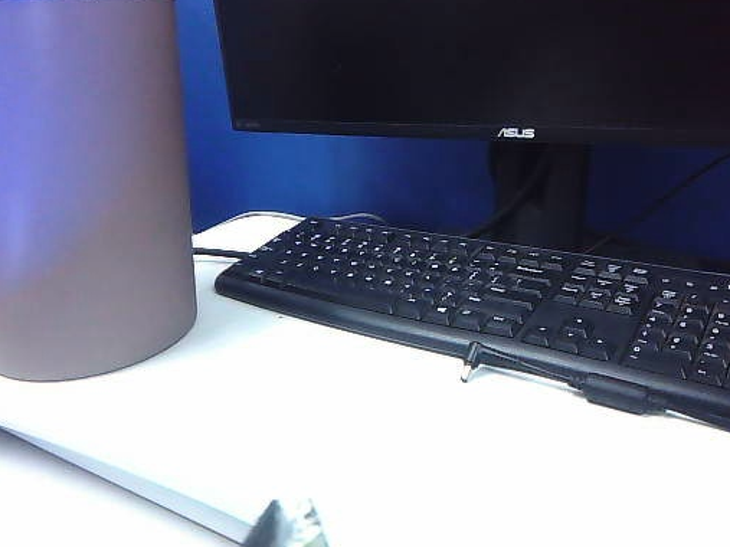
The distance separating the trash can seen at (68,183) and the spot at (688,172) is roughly 50.1cm.
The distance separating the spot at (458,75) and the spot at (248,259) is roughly 25.7cm.
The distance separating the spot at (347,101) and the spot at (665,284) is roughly 30.7cm.
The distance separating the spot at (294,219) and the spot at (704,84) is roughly 50.1cm.
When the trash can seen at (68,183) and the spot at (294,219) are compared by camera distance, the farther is the spot at (294,219).
